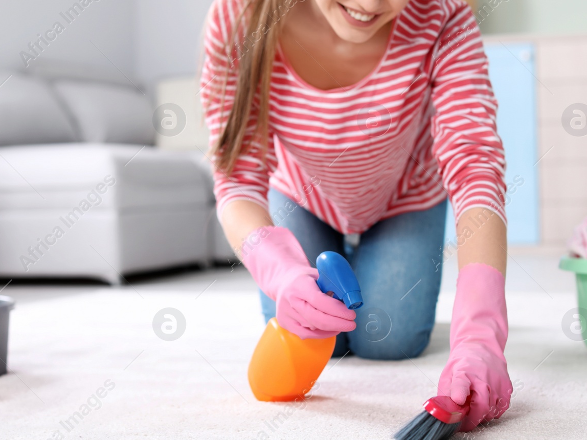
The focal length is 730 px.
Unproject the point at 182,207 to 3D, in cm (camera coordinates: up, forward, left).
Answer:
(4, 256, 39)

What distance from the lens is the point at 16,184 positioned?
91.3 inches

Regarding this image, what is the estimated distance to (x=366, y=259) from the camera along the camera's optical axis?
1.31m

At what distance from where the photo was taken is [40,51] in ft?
10.3

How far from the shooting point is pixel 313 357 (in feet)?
2.89

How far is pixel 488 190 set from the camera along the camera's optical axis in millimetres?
899

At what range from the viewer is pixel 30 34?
309 cm

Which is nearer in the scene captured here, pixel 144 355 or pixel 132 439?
pixel 132 439

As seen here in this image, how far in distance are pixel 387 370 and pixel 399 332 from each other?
0.09m

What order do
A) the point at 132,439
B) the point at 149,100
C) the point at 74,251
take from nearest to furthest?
the point at 132,439 → the point at 74,251 → the point at 149,100

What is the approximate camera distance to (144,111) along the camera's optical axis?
3.31 metres

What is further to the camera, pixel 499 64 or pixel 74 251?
pixel 499 64

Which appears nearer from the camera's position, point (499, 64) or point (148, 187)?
point (148, 187)

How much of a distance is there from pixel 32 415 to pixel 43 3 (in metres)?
2.65

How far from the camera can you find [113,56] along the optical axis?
3.64 m

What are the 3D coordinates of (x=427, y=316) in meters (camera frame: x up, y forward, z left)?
(-0.16, 1.26, -0.23)

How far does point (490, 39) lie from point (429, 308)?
1896 mm

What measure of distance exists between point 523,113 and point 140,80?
189 centimetres

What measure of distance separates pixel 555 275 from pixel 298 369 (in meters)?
1.60

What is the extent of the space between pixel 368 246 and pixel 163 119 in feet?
7.60

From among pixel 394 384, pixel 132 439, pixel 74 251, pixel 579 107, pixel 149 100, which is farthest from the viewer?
pixel 149 100

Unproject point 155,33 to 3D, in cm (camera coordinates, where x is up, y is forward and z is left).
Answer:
(97, 379, 72)

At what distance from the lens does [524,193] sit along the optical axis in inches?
113
